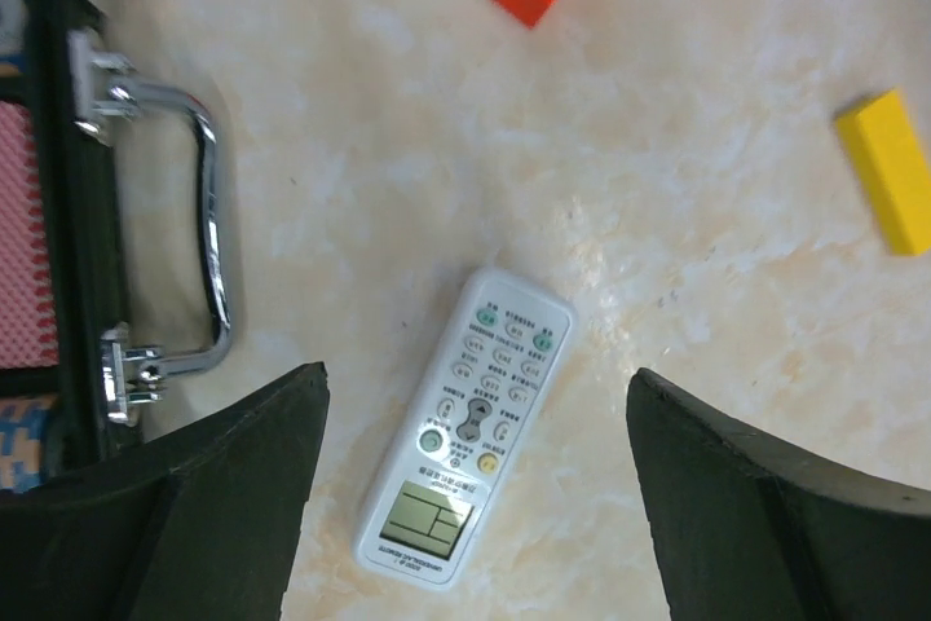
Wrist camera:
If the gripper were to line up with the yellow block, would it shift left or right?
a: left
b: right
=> b
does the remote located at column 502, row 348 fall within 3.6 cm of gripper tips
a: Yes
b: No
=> b
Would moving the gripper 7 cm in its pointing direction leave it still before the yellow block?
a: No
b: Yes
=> b
